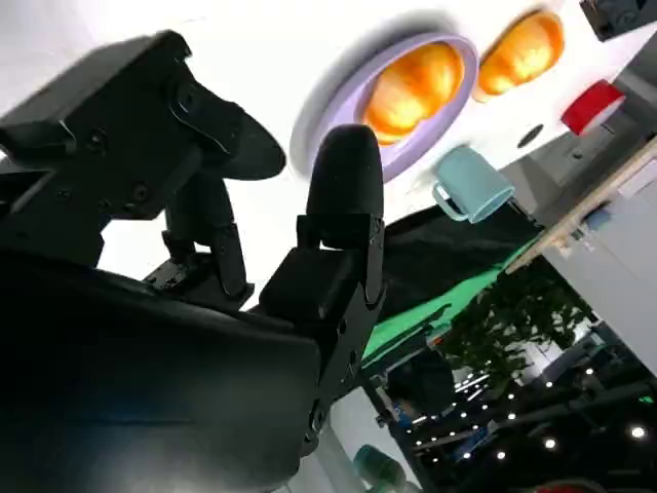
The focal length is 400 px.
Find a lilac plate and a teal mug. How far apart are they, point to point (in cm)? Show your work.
Lilac plate: at (343, 110), depth ≈ 34.8 cm
Teal mug: at (475, 185), depth ≈ 55.5 cm
Offset in the image plane ≈ 19.3 cm
Depth offset = 55.5 - 34.8 = 20.7 cm
Total distance = sqrt(offset in the image plane^2 + depth offset^2) = sqrt(19.3^2 + 20.7^2) = 28.3 cm
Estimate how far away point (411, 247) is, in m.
1.052
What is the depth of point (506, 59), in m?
0.407
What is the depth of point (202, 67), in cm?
24.3
